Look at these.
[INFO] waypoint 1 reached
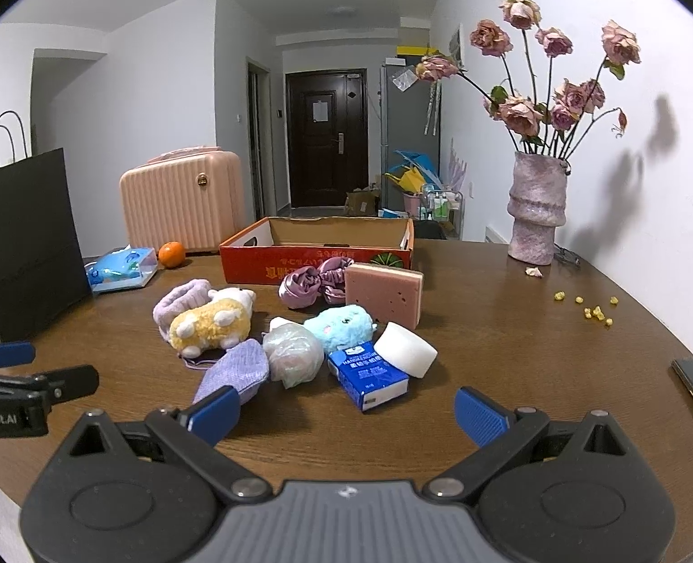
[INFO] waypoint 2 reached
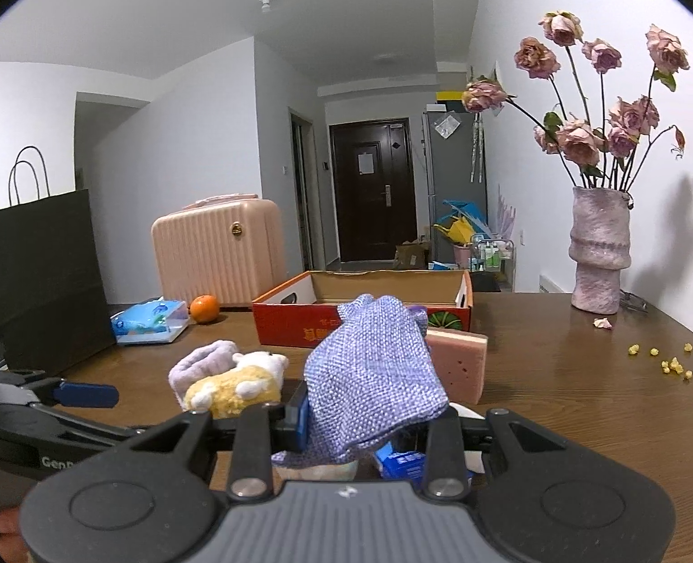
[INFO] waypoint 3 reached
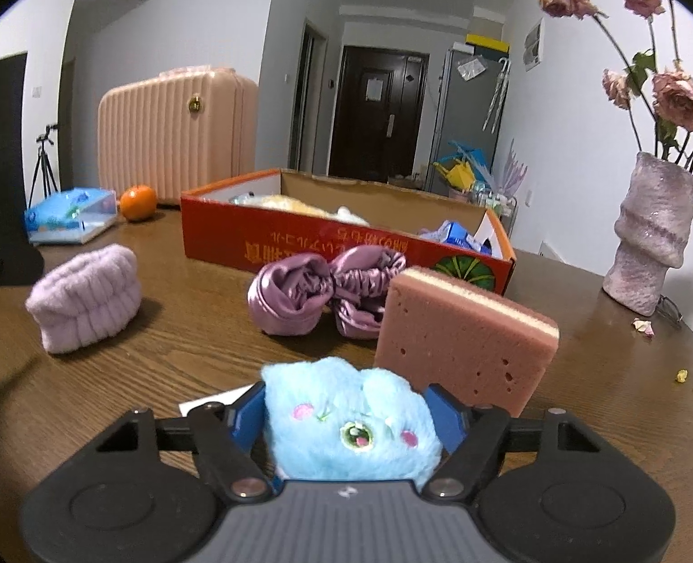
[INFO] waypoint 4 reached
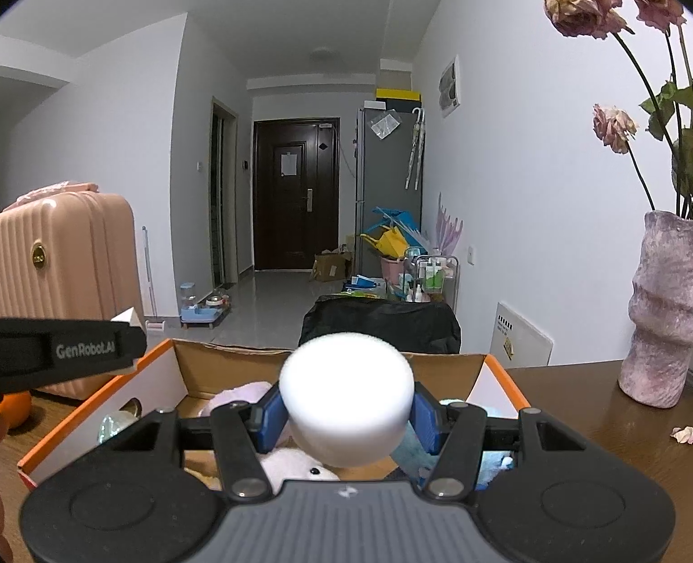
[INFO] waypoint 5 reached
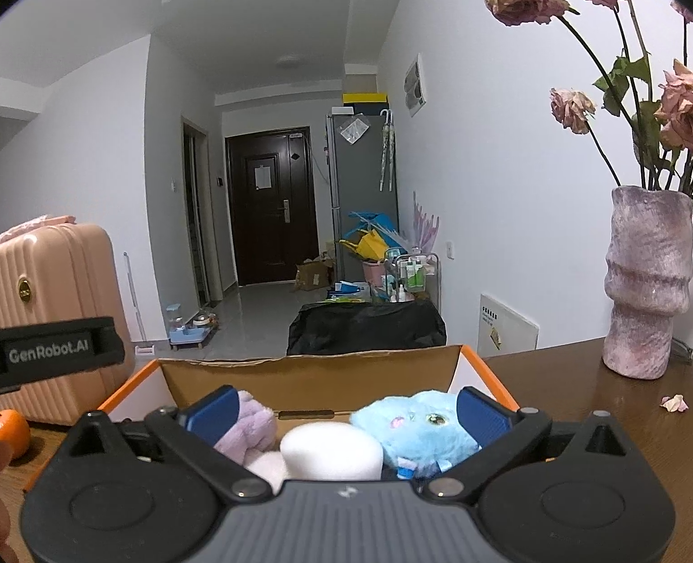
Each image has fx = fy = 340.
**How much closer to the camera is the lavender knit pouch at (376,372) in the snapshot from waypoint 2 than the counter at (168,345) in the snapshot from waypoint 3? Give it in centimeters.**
10.9 centimetres.

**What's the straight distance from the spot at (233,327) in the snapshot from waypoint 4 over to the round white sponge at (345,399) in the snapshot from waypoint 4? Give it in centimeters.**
267.3 centimetres.

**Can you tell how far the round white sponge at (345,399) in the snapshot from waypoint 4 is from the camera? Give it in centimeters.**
11.5 centimetres.

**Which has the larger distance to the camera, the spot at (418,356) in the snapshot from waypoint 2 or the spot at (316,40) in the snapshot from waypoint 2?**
The spot at (316,40) in the snapshot from waypoint 2.

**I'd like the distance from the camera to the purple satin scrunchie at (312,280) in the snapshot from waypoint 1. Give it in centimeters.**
48.1 centimetres.

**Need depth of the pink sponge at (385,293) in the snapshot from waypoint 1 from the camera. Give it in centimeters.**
43.1 centimetres.

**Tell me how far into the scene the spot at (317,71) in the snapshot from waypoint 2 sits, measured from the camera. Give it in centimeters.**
373.0 centimetres.

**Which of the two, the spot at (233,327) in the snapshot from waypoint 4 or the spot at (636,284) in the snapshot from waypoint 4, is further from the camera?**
The spot at (233,327) in the snapshot from waypoint 4.

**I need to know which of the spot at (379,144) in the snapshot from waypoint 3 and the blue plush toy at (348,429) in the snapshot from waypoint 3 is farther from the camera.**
The spot at (379,144) in the snapshot from waypoint 3.

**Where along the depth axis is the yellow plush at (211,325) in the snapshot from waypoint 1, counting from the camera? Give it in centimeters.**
37.1 centimetres.

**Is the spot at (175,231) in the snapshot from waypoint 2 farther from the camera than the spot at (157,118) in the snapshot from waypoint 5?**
No.

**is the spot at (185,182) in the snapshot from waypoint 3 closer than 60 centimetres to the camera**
Yes.

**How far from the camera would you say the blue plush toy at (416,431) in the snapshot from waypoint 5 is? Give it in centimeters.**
18.0 centimetres.

